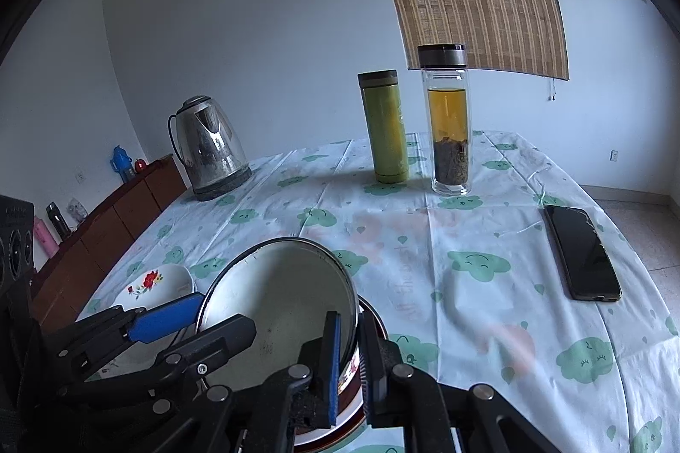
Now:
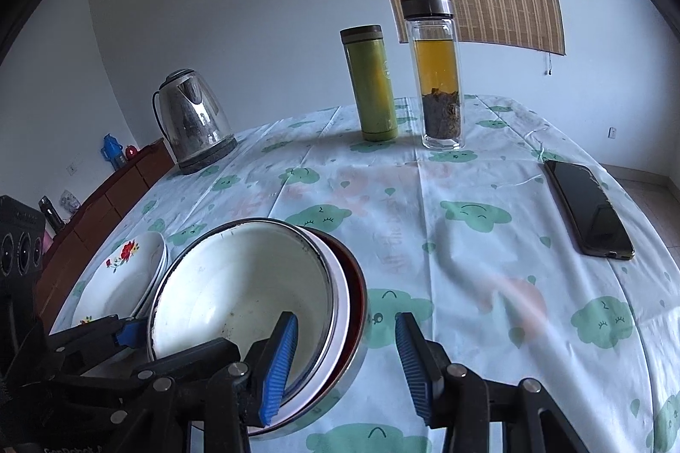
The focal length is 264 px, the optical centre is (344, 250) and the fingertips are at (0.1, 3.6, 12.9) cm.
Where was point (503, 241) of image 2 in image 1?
[502, 290]
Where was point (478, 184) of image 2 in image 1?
[482, 233]
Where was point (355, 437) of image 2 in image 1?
out of view
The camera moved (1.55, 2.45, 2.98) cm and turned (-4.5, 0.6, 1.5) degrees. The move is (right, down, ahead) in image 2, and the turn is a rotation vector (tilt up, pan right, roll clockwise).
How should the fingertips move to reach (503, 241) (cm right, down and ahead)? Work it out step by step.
Same point in image 1: (502, 290)
Lens distortion: too large to triangulate
Estimated depth ≈ 19.4 cm
Right of the camera ≈ 13.4 cm
Down from the camera ≈ -0.8 cm
Offset = (right, down, depth) − fingertips = (13.4, -0.8, 19.4) − (0.1, 3.6, 12.9) = (13.3, -4.4, 6.5) cm
Would closing now pinch that exact spot? no
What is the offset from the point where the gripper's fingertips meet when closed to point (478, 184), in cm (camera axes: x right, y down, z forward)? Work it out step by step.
Same point in image 1: (482, 233)
Lens distortion: too large to triangulate
Estimated depth ≈ 25.4 cm
Right of the camera ≈ 14.5 cm
Down from the camera ≈ -7.2 cm
Offset = (right, down, depth) − fingertips = (14.5, -7.2, 25.4) − (0.1, 3.6, 12.9) = (14.4, -10.8, 12.5) cm
Would closing now pinch that exact spot? no
